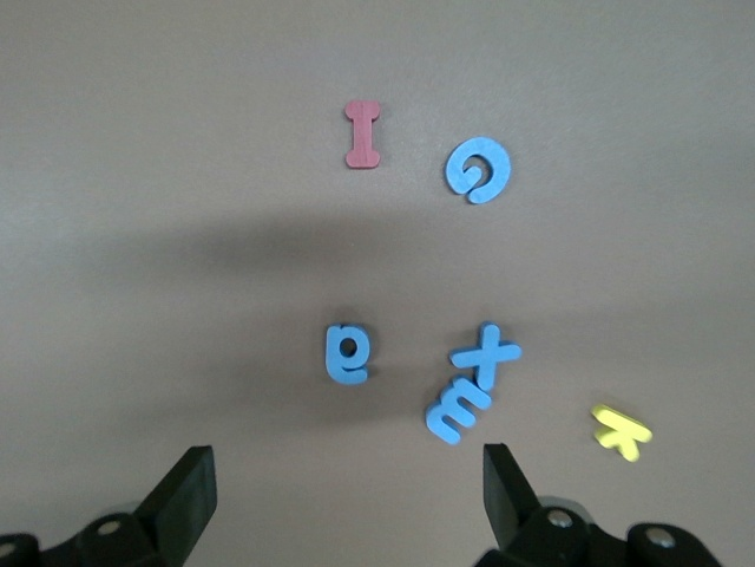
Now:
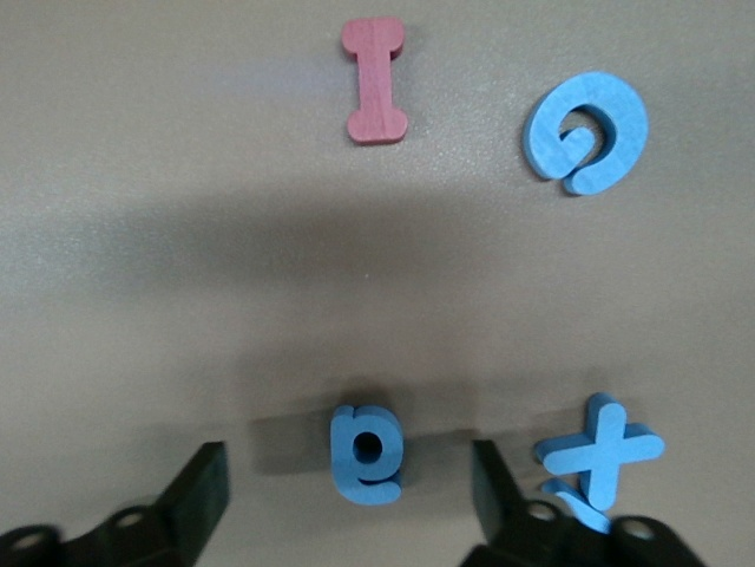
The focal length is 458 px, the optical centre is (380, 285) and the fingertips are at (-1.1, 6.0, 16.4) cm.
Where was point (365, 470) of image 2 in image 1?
[346, 362]
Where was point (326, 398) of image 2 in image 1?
[323, 318]
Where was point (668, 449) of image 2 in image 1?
[523, 353]
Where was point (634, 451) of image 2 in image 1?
[504, 354]
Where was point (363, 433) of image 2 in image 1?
[346, 338]
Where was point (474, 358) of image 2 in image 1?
[414, 298]
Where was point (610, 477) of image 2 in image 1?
[490, 370]
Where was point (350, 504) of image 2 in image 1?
[336, 384]
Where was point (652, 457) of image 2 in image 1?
[515, 358]
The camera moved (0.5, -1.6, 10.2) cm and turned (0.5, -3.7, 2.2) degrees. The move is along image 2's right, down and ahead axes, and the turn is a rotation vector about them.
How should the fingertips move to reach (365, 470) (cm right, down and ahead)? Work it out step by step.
Match in image 1: (346, 362)
Lens distortion: small
Corrected for the turn = (346, 362) rotated by (-0.5, 3.7, -2.2) degrees = (379, 367)
Shift in y = 367 - 470 = -103 px
Pixels from centre = 367 - 285 = 82 px
Depth = (focal length * move down - pixels from centre * move ahead) / shift = (458 * (-1.6) - 82 * 10.2) / (-103) = (-732.8 - 836.4) / (-103) = -1569.2 / (-103) = 15.2 cm
Right of the camera = (x - centre x) * depth / focal length = (365 - 380) * 15.2 / 458 = -0.5 cm
Down from the camera = (y - centre y) * depth / focal length = (470 - 285) * 15.2 / 458 = 6.1 cm
From the fingertips = (right, down, depth) - fingertips = (-0.5, 6.1, 15.2) - (-1.1, 6.0, 16.4) = (0.6, 0.1, -1.2) cm
Is that point where the fingertips would close? yes
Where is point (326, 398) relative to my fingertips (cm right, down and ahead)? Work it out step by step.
Match in image 1: (323, 318)
Lens distortion: small
Corrected for the turn = (323, 318) rotated by (-0.5, 3.7, -2.2) degrees = (354, 323)
Shift in y = 323 - 398 = -75 px
Pixels from centre = 323 - 285 = 38 px
Depth = (focal length * move down - pixels from centre * move ahead) / shift = (458 * (-1.6) - 38 * 10.2) / (-75) = (-732.8 - 387.6) / (-75) = -1120.4 / (-75) = 14.9 cm
Right of the camera = (x - centre x) * depth / focal length = (326 - 380) * 14.9 / 458 = -1.8 cm
Down from the camera = (y - centre y) * depth / focal length = (398 - 285) * 14.9 / 458 = 3.7 cm
From the fingertips = (right, down, depth) - fingertips = (-1.8, 3.7, 14.9) - (-1.1, 6.0, 16.4) = (-0.7, -2.3, -1.5) cm
Is that point where the fingertips would close? no
